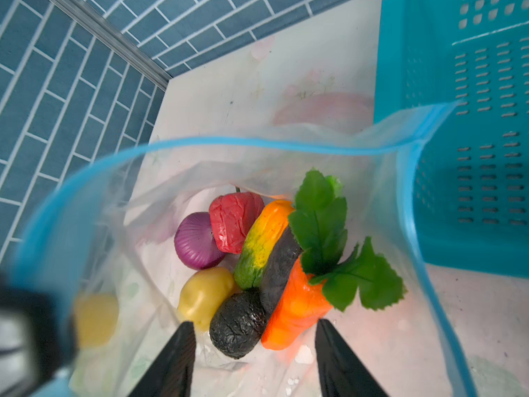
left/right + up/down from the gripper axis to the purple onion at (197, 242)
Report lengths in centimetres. left: 6.8 and down: 10.2
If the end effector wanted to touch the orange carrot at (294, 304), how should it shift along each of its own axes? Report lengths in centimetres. right: 3.1, down: 4.6 and forward: 5.2
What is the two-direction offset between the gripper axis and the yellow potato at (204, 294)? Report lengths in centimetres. left: 5.3 and down: 13.2
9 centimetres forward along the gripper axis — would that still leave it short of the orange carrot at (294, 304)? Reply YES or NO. NO.
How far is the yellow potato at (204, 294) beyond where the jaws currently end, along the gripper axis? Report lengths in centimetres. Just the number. 13.9
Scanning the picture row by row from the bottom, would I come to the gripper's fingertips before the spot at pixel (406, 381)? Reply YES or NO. NO.
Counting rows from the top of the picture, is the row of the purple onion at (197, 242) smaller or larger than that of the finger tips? Smaller.
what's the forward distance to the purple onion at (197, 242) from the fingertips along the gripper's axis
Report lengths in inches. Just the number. 7.6
